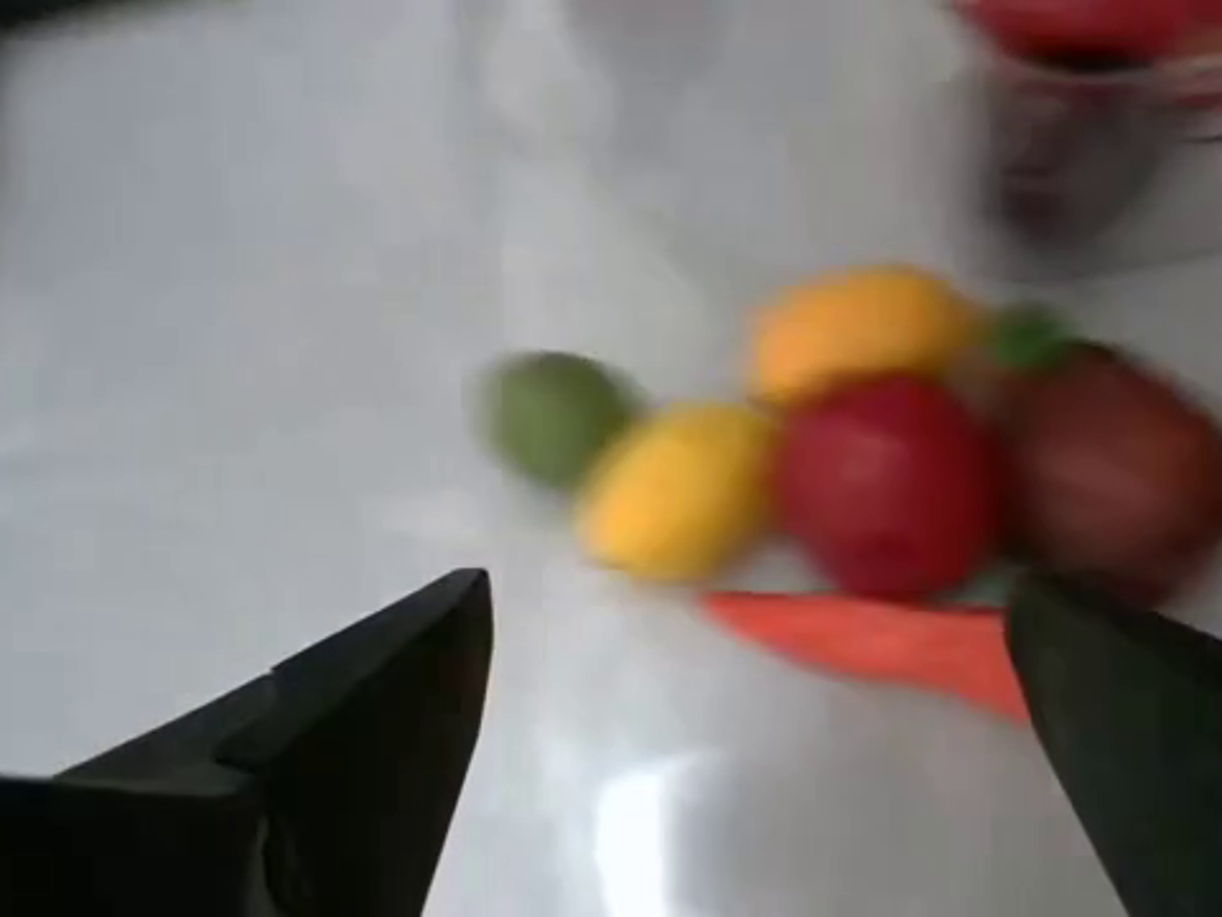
Input: In a Ken Burns effect going from the carrot to the yellow lemon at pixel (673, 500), does the view drift right or left?
Output: left
Input: Would a person facing the camera need to reach to their right to get the carrot?
Output: no
Input: If a waterline drawn on the image rose steadily from its bottom edge, which of the yellow lemon or the carrot would it reach last?
Output: the yellow lemon
